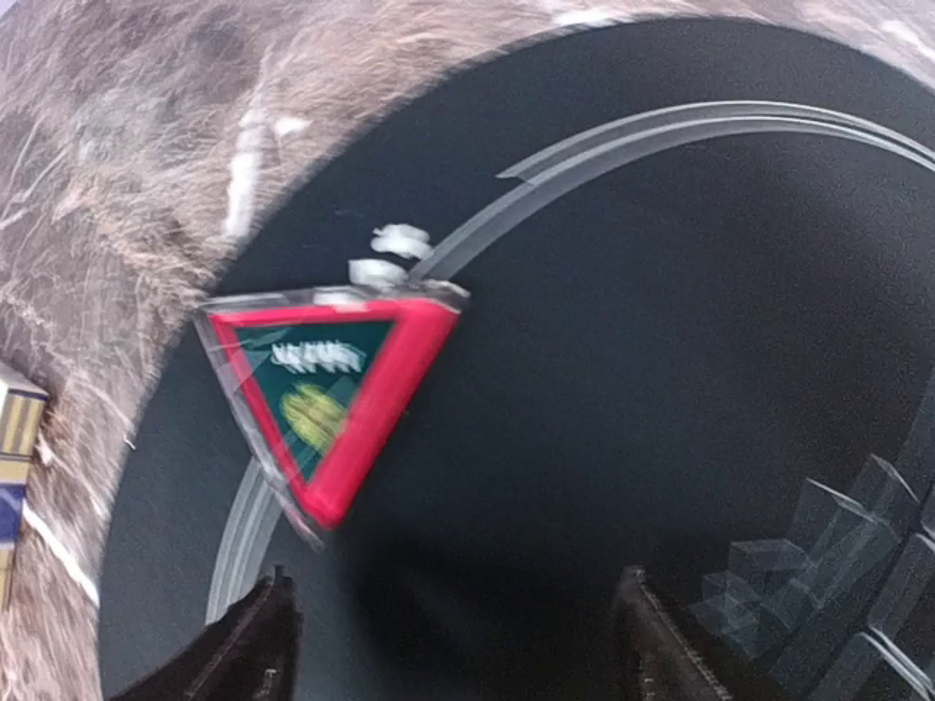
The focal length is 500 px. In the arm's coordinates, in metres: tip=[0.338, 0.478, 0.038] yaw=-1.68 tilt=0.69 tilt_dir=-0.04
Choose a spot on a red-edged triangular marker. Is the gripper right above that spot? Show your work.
Red-edged triangular marker: pixel (329, 387)
Where the gripper would land: (461, 586)
Error right in the picture: about -0.031 m
Error up in the picture: about 0.048 m
Picture right, in the arm's axes = (cos(yaw), sin(yaw)) = (cos(-1.68), sin(-1.68)) = (-0.109, -0.994)
Picture up, in the arm's axes = (-sin(yaw), cos(yaw)) = (0.994, -0.109)
Move = error right * picture right + error up * picture up = -0.031 * (-0.109, -0.994) + 0.048 * (0.994, -0.109) = (0.051, 0.026) m
New position = tip + move = (0.338, 0.478) + (0.051, 0.026) = (0.389, 0.504) m
Length of the move = sqrt(0.051^2 + 0.026^2) = 0.057 m
Lined up (within 0.02 m)? 0.057 >= 0.02, so no
